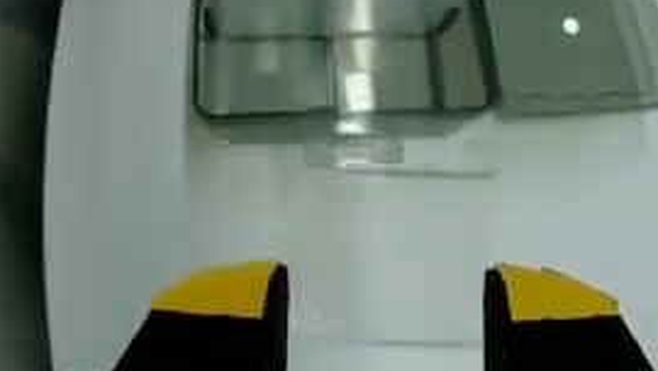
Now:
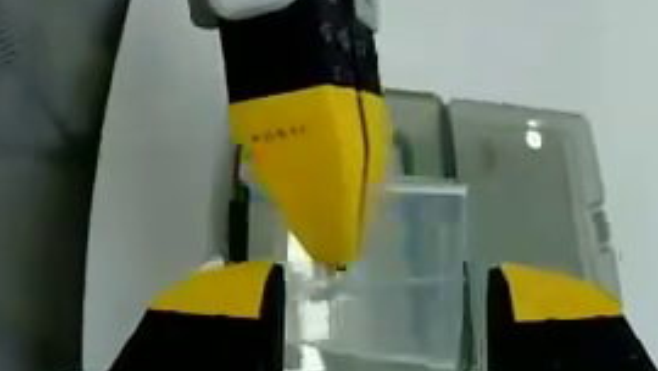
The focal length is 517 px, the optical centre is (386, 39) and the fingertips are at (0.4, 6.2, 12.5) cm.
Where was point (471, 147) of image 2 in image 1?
out of view
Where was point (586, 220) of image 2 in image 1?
out of view
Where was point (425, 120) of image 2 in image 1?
out of view
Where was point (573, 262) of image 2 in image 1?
[603, 2]
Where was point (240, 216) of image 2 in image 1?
out of view
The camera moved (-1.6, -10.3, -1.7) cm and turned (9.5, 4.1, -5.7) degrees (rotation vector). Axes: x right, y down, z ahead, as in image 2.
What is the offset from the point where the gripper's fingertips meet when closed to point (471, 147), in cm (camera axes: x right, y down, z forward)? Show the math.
In image 1: out of view, so can't triangulate
Depth ≈ 30.6 cm
Right of the camera ≈ 5.2 cm
Down from the camera ≈ 6.6 cm
From the fingertips = (right, down, depth) − fingertips = (5.2, 6.6, 30.6) − (0.4, 6.2, 12.5) = (4.8, 0.4, 18.1) cm
Between the fingers? no
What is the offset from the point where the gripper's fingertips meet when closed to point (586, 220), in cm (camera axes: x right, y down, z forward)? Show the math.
In image 1: out of view, so can't triangulate
Depth ≈ 30.8 cm
Right of the camera ≈ 13.2 cm
Down from the camera ≈ 12.0 cm
From the fingertips = (right, down, depth) − fingertips = (13.2, 12.0, 30.8) − (0.4, 6.2, 12.5) = (12.8, 5.8, 18.3) cm
Between the fingers? no
